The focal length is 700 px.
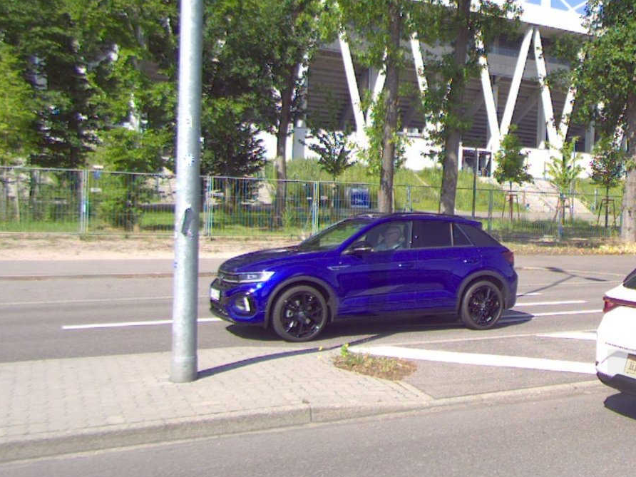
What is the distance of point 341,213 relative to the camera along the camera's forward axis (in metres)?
37.1

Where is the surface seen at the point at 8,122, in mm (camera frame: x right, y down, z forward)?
(-11279, -4208, 29029)

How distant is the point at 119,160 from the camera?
26.2m

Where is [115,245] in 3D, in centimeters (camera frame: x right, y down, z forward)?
(-513, 17, 1985)

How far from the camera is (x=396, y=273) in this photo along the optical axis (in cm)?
901

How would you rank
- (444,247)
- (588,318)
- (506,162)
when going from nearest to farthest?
(588,318)
(444,247)
(506,162)

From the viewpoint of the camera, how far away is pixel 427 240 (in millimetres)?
9772

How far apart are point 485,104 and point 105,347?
235ft

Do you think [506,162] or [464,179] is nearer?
[506,162]

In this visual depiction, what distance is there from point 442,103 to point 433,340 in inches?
633

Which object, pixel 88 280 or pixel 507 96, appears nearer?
pixel 88 280

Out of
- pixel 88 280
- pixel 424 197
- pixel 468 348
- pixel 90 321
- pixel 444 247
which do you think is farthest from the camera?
pixel 424 197

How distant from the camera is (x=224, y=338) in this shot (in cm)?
867

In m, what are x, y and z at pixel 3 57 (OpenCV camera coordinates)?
(-11.27, -6.44, 28.57)

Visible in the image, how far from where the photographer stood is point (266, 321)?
10010 mm

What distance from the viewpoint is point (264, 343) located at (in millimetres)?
7697

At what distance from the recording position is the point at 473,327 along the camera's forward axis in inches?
367

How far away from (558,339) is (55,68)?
3463 centimetres

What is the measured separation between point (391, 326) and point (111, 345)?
3353 millimetres

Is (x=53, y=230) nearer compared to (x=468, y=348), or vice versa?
(x=468, y=348)

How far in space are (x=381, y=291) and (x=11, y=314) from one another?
531 cm

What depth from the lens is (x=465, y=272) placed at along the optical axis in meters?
9.40

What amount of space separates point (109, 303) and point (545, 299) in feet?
30.0
